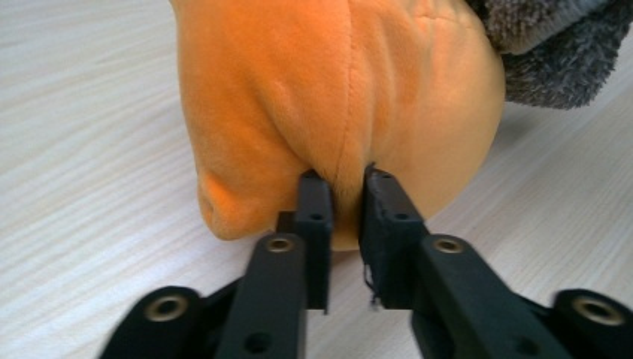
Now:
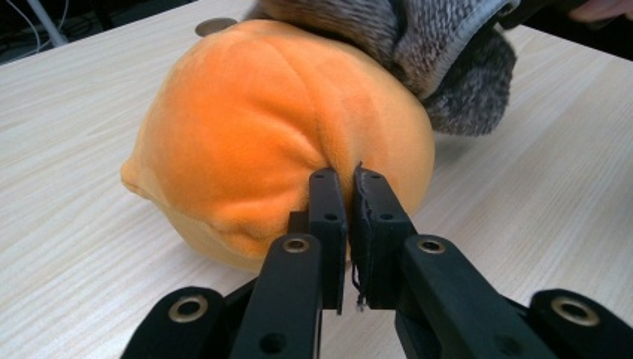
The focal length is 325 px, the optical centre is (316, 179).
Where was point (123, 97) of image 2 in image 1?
[137, 28]
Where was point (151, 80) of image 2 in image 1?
[169, 13]
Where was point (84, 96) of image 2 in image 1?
[93, 22]
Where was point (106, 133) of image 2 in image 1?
[117, 64]
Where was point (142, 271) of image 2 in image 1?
[154, 214]
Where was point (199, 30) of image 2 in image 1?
out of view
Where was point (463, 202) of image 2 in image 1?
[514, 175]
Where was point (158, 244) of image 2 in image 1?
[174, 187]
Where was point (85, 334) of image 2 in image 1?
[88, 276]
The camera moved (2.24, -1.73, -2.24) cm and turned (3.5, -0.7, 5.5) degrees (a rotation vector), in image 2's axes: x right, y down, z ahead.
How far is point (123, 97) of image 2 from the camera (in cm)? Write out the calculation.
Match in image 1: (137, 28)
Lens distortion: small
With the camera's turn undone = (137, 28) rotated by (-3.5, 0.7, -5.5) degrees = (134, 69)
Disparity in y = 69 − 97 = -28 px
Pixels from centre = 69 − 179 = -110 px
Depth = (focal length × move down − pixels from centre × move ahead) / disparity = (325 × (-1.73) − (-110) × (-2.24)) / (-28) = (-562.25 − 246.4) / (-28) = -808.65 / (-28) = 28.9 cm
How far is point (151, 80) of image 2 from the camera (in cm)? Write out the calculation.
Match in image 1: (169, 13)
Lens distortion: small
With the camera's turn undone = (169, 13) rotated by (-3.5, 0.7, -5.5) degrees = (164, 52)
Disparity in y = 52 − 80 = -28 px
Pixels from centre = 52 − 179 = -127 px
Depth = (focal length × move down − pixels from centre × move ahead) / disparity = (325 × (-1.73) − (-127) × (-2.24)) / (-28) = (-562.25 − 284.48) / (-28) = -846.73 / (-28) = 30.2 cm
